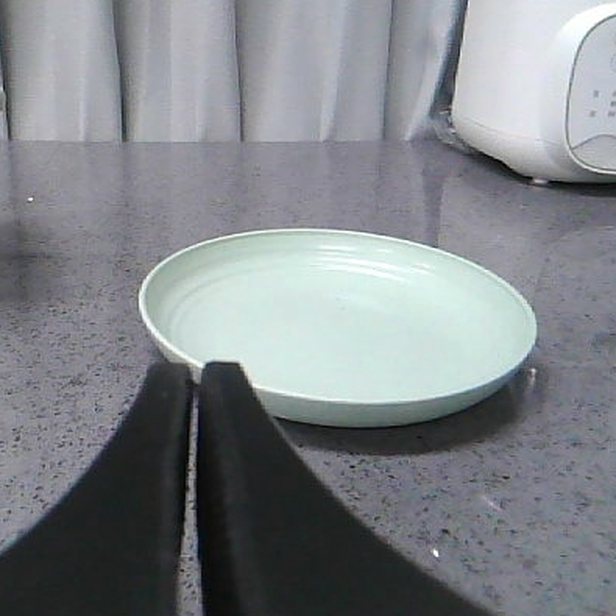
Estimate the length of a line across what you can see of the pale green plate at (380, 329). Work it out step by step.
Actual span ~ 18.5 cm
Endpoints: (143, 318), (535, 337)
Span in the image = sqrt((535 - 143)**2 + (337 - 318)**2) = 392 px
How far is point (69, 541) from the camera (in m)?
0.071
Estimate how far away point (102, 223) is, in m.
0.593
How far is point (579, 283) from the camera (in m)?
0.488
